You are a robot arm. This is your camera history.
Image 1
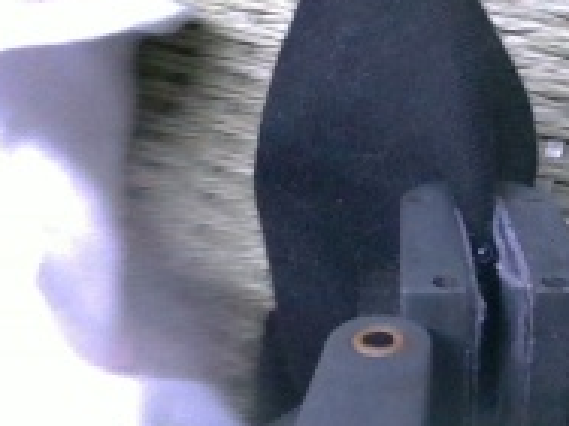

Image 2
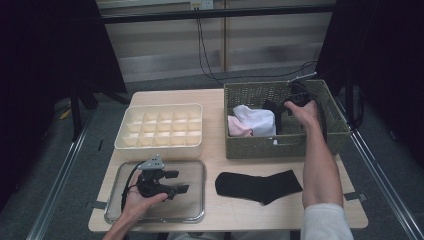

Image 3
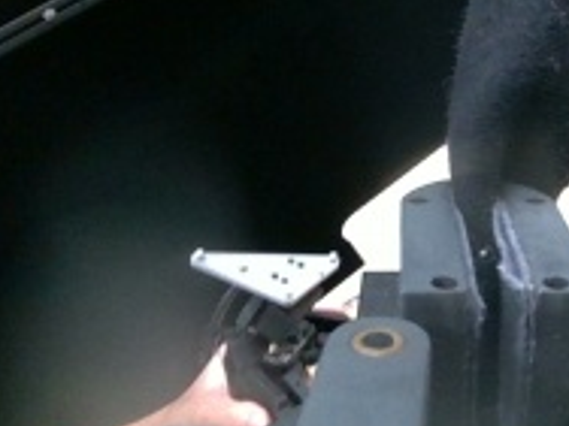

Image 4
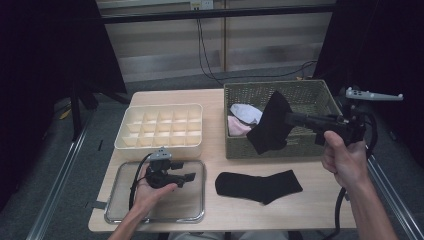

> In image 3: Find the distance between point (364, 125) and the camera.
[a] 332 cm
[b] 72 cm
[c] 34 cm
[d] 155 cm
d
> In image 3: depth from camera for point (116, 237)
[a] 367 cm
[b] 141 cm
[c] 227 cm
b
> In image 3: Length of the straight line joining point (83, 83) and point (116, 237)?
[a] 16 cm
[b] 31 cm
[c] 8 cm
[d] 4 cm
b
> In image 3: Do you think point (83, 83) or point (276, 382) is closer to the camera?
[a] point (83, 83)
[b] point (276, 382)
b
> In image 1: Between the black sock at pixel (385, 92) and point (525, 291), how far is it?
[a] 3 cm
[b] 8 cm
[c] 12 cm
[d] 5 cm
b
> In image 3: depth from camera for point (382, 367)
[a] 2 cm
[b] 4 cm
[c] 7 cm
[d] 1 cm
c
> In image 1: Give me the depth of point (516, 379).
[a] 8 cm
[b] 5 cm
a
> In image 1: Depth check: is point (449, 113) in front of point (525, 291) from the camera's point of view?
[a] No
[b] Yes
a
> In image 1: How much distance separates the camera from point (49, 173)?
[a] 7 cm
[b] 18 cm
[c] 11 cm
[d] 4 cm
b
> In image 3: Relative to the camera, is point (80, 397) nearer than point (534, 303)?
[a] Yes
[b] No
b
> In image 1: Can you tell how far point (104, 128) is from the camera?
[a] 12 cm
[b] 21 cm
b
